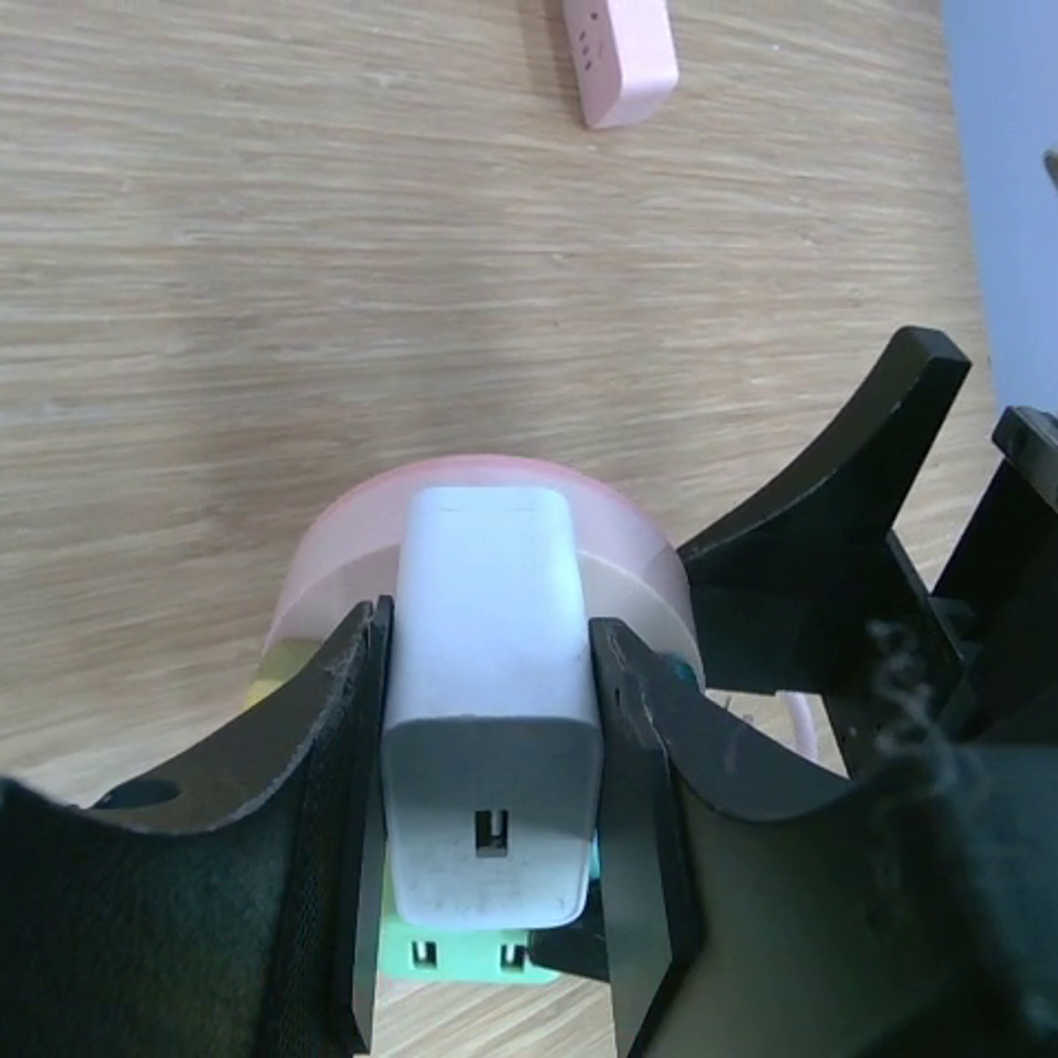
nearest pick (the pink power strip, the white plug @ <494, 748>) = white plug
the white plug @ <494, 748> estimated length (centimeters) = 7.4
